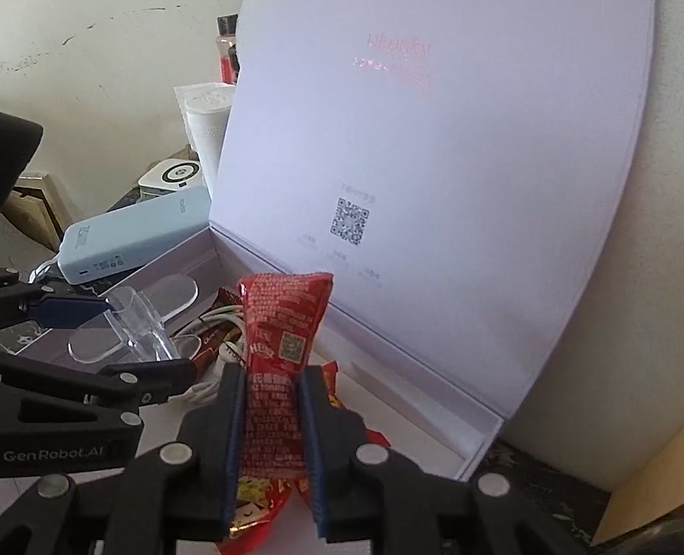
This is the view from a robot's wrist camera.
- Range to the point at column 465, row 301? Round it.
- 7 inches.
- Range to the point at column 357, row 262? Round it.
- 8 inches.
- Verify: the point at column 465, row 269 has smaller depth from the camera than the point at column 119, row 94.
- Yes.
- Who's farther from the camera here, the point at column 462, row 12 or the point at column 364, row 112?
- The point at column 364, row 112.
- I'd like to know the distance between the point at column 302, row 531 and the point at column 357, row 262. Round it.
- 6 inches.
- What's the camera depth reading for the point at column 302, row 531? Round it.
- 7 inches.
